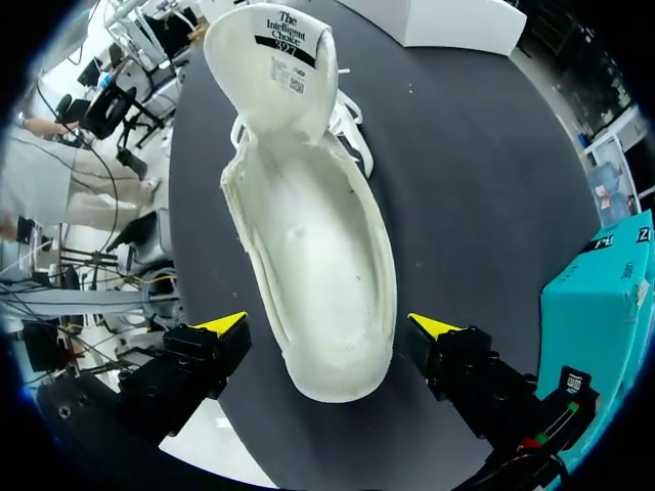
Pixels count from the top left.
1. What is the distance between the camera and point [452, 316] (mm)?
About 174 mm
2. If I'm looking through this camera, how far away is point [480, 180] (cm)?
About 18.9 cm
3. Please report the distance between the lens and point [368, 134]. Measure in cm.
About 21.0 cm
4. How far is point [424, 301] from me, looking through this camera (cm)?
About 18.0 cm
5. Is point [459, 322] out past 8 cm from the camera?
Yep
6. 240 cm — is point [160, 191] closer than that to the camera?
Yep
